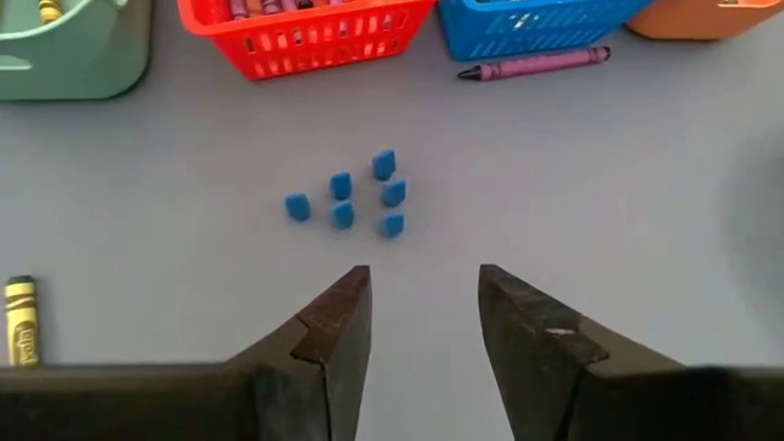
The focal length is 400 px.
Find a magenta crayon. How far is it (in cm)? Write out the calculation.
Pixel: (583, 56)
Opposite edges: (458, 76), (611, 53)
Span in pixels = √((611 - 458)² + (76 - 53)²) = 155 px
True span ≈ 9.2 cm
Distance = focal length × true span / span in pixels = 400 × 9.2 / 155 = 23.7 cm
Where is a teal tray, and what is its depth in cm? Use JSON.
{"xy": [75, 59], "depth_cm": 16.3}
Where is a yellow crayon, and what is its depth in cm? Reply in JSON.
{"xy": [20, 286], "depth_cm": 17.1}
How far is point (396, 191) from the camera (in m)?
0.191
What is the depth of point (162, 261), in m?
0.186
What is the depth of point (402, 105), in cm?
21.6
